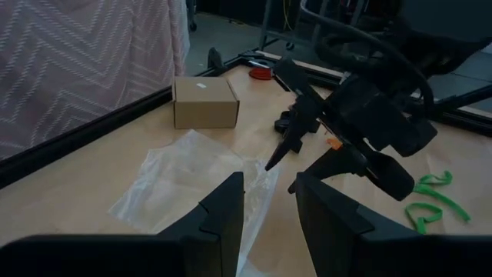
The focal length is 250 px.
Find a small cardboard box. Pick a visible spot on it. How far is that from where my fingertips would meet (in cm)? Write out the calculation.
Where the fingertips would meet: at (270, 184), depth ~ 11.0 cm
Small cardboard box: at (205, 98), depth ~ 39.8 cm
Ahead = object depth - fingertip depth = 39.8 - 11.0 = 28.8 cm
Right of the fingertips ~ -7.7 cm
Down from the fingertips ~ -8.6 cm
Straight-line distance = sqrt(ahead**2 + right**2 + down**2) = sqrt(28.8**2 + (-7.7)**2 + (-8.6)**2) = 31.0 cm
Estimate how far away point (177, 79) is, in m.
0.445
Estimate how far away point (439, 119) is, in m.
0.570
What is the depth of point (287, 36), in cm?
317.8
